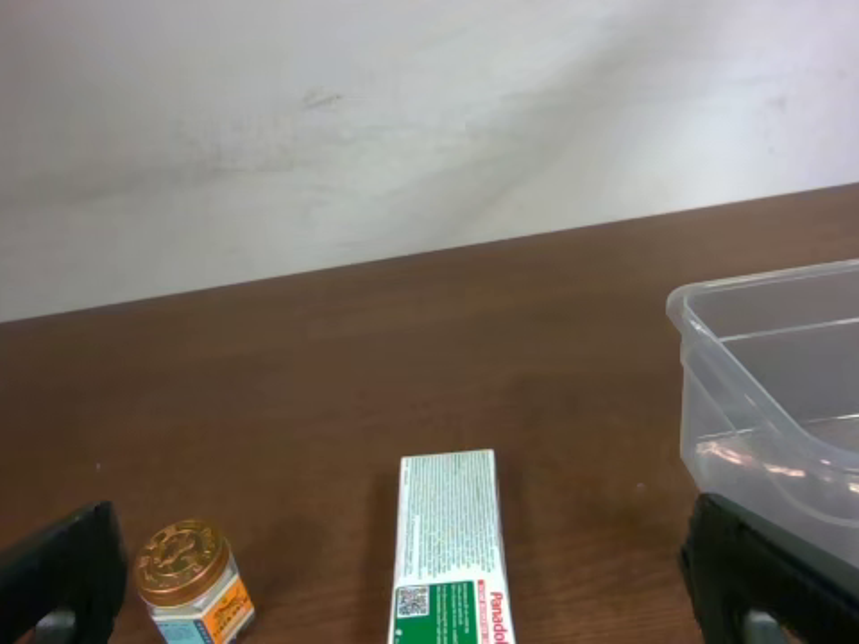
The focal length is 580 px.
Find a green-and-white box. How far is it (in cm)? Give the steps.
Position in the image: (450, 580)
Edges: (398, 546), (501, 546)
Size in the image = 501 - 398 = 103 px
Physical size: about 4.7 cm
Depth = focal length * physical size / size in the image = 580 * 4.7 / 103 = 26.5 cm
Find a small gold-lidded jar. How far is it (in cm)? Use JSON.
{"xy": [190, 587], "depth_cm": 23.8}
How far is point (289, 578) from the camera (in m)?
0.293
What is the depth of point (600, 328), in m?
0.454
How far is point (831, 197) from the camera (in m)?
0.604
